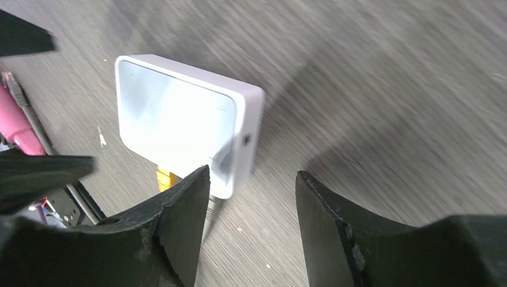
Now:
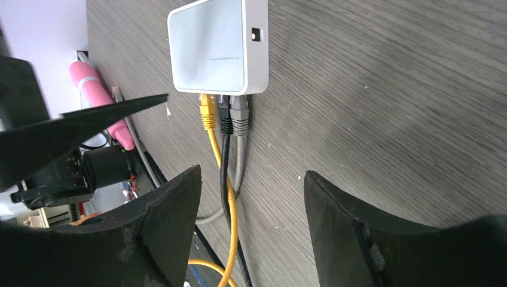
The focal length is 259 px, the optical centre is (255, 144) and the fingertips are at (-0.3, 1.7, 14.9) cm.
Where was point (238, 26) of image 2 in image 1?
[228, 130]
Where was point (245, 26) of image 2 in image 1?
[238, 134]
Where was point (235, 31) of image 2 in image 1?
[221, 134]
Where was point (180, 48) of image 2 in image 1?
[131, 104]
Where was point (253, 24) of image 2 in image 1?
[245, 133]
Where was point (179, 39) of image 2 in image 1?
[133, 95]
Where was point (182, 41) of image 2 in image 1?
[135, 98]
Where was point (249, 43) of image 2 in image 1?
[238, 152]
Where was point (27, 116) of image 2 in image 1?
out of view
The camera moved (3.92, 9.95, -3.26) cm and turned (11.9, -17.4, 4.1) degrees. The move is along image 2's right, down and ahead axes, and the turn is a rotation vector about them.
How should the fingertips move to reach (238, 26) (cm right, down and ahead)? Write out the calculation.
In image 1: (228, 130)
Lens distortion: small
Without the rotation = (228, 130) rotated by (-11.9, 17.4, -4.1) degrees = (309, 184)
Shift in y = 184 - 26 = 158 px
Pixels from centre = 184 - 144 = 40 px
Depth = (focal length · move down - pixels from centre · move ahead) / shift = (259 · 9.95 - 40 · (-3.26)) / 158 = (2577.05 - (-130.4)) / 158 = 2707.45 / 158 = 17.1 cm
Right of the camera = (x - centre x) · depth / focal length = (238 - 255) · 17.1 / 259 = -1.1 cm
Down from the camera = (y - centre y) · depth / focal length = (26 - 144) · 17.1 / 259 = -7.8 cm
Offset = (right, down, depth) - fingertips = (-1.1, -7.8, 17.1) - (-0.3, 1.7, 14.9) = (-0.8, -9.5, 2.2) cm
Between the fingers? no
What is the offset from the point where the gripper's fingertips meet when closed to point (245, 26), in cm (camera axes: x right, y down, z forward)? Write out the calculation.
In image 1: (238, 134)
Lens distortion: small
Without the rotation = (238, 134) rotated by (-11.9, 17.4, -4.1) degrees = (320, 187)
Shift in y = 187 - 26 = 161 px
Pixels from centre = 187 - 144 = 43 px
Depth = (focal length · move down - pixels from centre · move ahead) / shift = (259 · 9.95 - 43 · (-3.26)) / 161 = (2577.05 - (-140.18)) / 161 = 2717.23 / 161 = 16.9 cm
Right of the camera = (x - centre x) · depth / focal length = (245 - 255) · 16.9 / 259 = -0.7 cm
Down from the camera = (y - centre y) · depth / focal length = (26 - 144) · 16.9 / 259 = -7.7 cm
Offset = (right, down, depth) - fingertips = (-0.7, -7.7, 16.9) - (-0.3, 1.7, 14.9) = (-0.4, -9.4, 2.0) cm
Between the fingers? no
